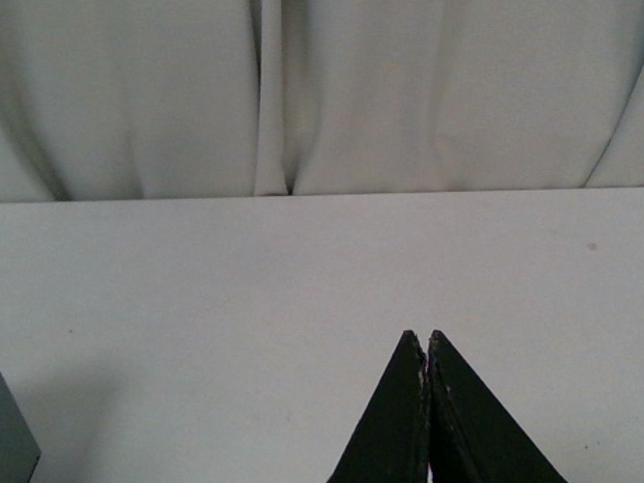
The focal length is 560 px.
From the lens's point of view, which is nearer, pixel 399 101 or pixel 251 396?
pixel 251 396

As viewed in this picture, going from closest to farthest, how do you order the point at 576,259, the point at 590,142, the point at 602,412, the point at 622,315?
the point at 602,412 < the point at 622,315 < the point at 576,259 < the point at 590,142

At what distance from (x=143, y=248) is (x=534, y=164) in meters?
0.360

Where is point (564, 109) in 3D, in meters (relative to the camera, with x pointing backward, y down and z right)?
(-0.465, -0.114, 0.211)

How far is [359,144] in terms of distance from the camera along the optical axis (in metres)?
0.499

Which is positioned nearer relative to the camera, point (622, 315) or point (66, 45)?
point (622, 315)

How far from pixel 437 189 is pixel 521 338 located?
0.669 ft

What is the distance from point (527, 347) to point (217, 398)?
202mm

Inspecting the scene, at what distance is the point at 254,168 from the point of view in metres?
0.518

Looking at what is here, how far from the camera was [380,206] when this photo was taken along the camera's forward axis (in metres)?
0.526

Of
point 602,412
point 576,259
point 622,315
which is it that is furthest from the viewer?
point 576,259

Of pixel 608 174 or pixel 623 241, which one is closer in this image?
pixel 623 241

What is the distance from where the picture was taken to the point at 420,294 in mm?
416

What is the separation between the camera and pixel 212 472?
0.301m

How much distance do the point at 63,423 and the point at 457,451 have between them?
0.316 m

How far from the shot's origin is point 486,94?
45.9 centimetres

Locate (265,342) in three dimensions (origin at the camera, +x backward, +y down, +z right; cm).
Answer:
(-38.2, 6.7, -3.7)

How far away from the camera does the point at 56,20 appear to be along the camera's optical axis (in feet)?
1.416

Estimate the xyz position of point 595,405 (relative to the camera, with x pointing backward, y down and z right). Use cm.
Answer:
(-32.5, 9.8, 16.4)

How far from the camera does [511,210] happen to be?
0.510 m

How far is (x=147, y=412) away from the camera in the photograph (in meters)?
0.336

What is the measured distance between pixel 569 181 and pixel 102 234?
1.430 feet

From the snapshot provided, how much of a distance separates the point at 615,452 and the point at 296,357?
195mm
